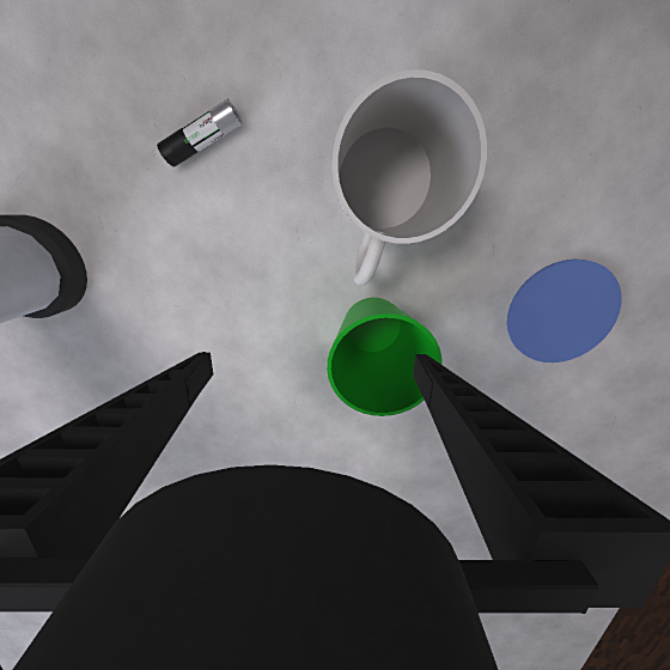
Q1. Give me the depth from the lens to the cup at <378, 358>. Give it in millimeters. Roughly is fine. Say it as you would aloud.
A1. three hundred five millimetres

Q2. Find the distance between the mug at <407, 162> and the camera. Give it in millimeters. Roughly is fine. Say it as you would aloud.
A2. two hundred fifty-four millimetres

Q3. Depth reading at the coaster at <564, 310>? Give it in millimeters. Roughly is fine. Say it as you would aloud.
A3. two hundred ninety-six millimetres

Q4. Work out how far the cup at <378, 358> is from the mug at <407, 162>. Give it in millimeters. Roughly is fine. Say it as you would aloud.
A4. one hundred sixty-nine millimetres

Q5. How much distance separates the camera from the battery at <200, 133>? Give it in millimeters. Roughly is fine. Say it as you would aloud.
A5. two hundred thirty-eight millimetres

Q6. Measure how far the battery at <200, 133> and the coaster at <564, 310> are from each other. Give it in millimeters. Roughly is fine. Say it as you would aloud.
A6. three hundred forty-four millimetres

